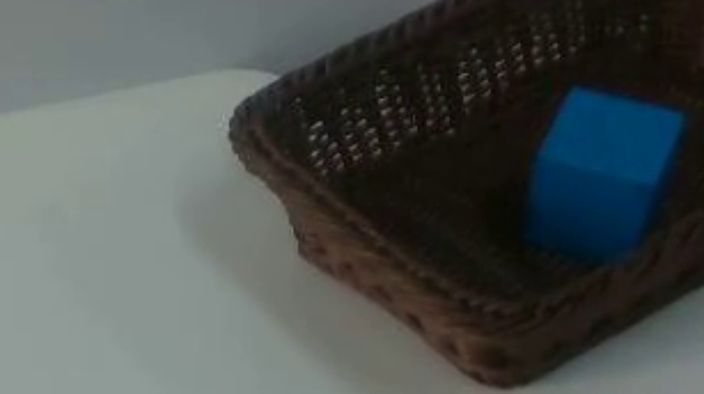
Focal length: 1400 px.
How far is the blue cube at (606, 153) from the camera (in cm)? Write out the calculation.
Real size ≈ 6.9 cm
Edges: (574, 255), (624, 98)
Size in the image = √((624 - 574)² + (255 - 98)²) = 165 px
Distance = focal length × real size / size in the image = 1400 × 6.9 / 165 = 58.5 cm
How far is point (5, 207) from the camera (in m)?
0.71
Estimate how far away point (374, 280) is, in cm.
59.4
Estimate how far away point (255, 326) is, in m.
0.64
